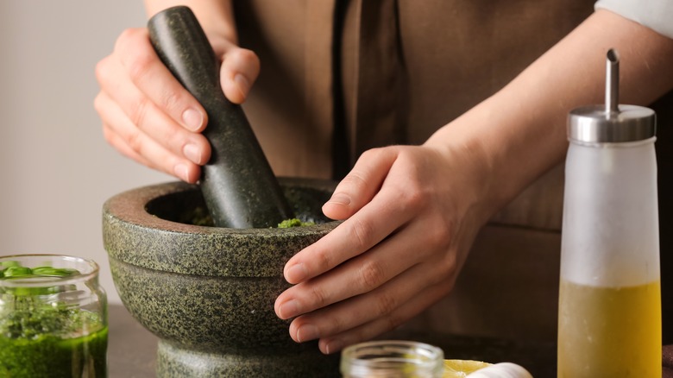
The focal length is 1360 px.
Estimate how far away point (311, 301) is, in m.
0.961
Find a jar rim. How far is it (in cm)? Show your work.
Position in the image: (391, 356)
Edge pixels: (342, 357), (443, 355)
Span in pixels = √((443 - 342)² + (357 - 355)²) = 101 px
Physical span ≈ 5.8 cm
Depth = focal length × physical span / span in pixels = 1360 × 5.8 / 101 = 78.1 cm
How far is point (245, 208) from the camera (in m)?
1.083
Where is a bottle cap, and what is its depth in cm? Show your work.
Position in the image: (611, 115)
Edge pixels: (568, 135), (649, 108)
Span in pixels = √((649 - 568)² + (135 - 108)²) = 85 px
Physical span ≈ 5.0 cm
Depth = focal length × physical span / span in pixels = 1360 × 5.0 / 85 = 80.0 cm
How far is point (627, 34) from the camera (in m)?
1.056
